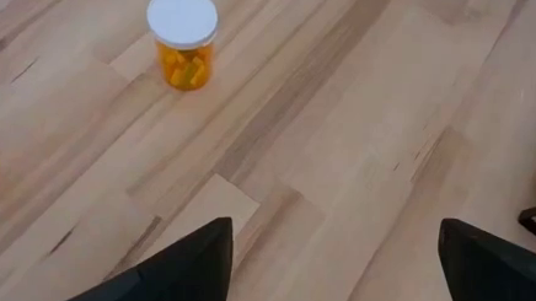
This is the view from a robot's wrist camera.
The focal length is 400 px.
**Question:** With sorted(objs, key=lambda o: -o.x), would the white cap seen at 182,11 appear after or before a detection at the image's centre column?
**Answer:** after

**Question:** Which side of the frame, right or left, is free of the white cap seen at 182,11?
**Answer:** right

